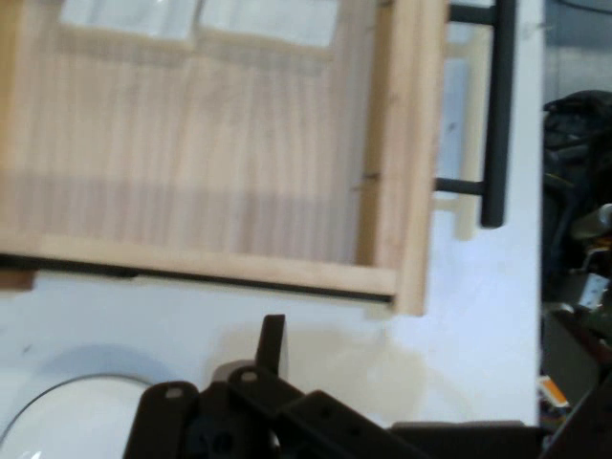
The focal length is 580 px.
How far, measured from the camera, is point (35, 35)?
1.591ft

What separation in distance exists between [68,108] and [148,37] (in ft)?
0.295

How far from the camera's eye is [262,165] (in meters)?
0.467

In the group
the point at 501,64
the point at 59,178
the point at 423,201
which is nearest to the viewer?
the point at 423,201

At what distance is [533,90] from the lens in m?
0.476

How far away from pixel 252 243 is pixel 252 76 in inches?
5.34

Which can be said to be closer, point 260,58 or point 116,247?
point 116,247

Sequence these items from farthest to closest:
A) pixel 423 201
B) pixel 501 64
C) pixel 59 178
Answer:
pixel 59 178 > pixel 501 64 > pixel 423 201

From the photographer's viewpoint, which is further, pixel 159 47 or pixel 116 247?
pixel 159 47

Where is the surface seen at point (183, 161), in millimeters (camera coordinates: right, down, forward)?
(-99, -55, 466)

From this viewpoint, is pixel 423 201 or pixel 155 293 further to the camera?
pixel 155 293

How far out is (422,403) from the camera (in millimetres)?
448

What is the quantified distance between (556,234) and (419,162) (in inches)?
23.21

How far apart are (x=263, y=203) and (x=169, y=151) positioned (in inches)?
3.39

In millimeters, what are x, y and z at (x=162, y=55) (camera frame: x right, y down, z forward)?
(-117, -140, 470)

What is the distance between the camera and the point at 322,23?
0.460 meters

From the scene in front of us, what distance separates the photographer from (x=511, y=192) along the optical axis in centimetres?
46.5

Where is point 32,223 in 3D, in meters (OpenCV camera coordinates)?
(-0.224, -0.005, 0.477)

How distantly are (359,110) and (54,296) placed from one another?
0.294 m

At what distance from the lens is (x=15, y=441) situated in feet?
1.489

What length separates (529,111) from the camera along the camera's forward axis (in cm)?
47.3

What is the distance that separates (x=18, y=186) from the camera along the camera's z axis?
47.8 centimetres

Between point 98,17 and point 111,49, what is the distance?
0.082 ft
